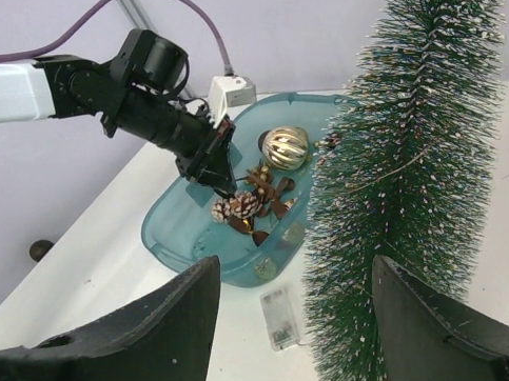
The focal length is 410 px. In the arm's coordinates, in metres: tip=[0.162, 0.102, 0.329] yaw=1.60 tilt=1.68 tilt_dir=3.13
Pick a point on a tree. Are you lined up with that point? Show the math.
Tree: at (402, 188)
Going straight down, the gripper lands: below the image
Gap right in the image ≈ 0.044 m
Gap up in the image ≈ 0.073 m
Image right, in the arm's axes = (cos(yaw), sin(yaw)) = (cos(1.60), sin(1.60)) = (-0.029, 1.000)
Image up, in the arm's axes = (-sin(yaw), cos(yaw)) = (-1.000, -0.029)
Move = gap right × image right + gap up × image up = 0.044 × (-0.029, 1.000) + 0.073 × (-1.000, -0.029) = (-0.074, 0.042) m
New position = tip + move = (0.162, 0.102) + (-0.074, 0.042) = (0.088, 0.144) m
Distance to move = √((-0.074)² + 0.042²) = 0.085 m
Lined up (within 0.02 m)? 0.085 ≥ 0.02, so no
